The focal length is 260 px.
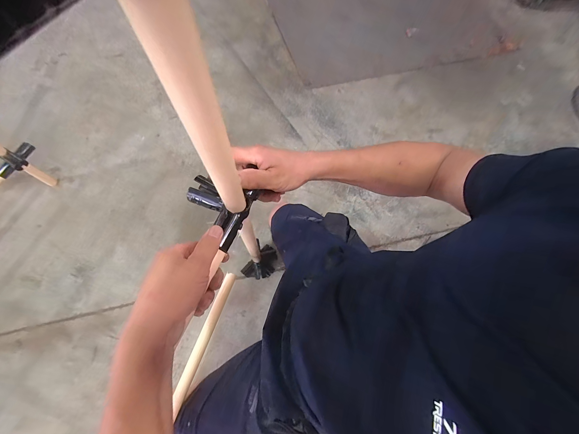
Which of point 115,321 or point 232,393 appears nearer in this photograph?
point 232,393

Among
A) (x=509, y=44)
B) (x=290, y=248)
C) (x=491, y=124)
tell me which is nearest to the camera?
(x=290, y=248)

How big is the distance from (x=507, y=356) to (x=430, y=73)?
1.50m

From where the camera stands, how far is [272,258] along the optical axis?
858 mm

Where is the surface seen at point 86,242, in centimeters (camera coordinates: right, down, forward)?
(-71.1, 8.8, 89.8)

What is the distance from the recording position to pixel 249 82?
1.21 meters

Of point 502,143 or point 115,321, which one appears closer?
point 115,321

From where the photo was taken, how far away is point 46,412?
722 millimetres

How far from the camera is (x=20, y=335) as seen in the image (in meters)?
0.79

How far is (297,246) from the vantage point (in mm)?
654

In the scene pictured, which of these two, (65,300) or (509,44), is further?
(509,44)

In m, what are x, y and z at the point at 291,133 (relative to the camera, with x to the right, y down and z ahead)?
(0.009, -0.359, 1.095)

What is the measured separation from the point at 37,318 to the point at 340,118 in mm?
1297

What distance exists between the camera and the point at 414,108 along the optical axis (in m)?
1.20

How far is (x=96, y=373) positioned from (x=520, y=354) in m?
0.99

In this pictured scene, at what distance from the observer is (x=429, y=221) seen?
3.237 ft

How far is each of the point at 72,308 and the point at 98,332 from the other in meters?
0.12

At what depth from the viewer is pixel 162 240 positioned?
0.92m

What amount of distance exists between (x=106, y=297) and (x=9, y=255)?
0.41 m

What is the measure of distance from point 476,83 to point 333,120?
0.86 m

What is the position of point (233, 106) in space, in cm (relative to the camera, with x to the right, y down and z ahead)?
(-24.6, -49.2, 113.4)

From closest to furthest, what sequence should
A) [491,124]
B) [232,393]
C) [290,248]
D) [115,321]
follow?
[232,393] → [290,248] → [115,321] → [491,124]

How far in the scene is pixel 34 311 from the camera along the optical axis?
81.5 cm
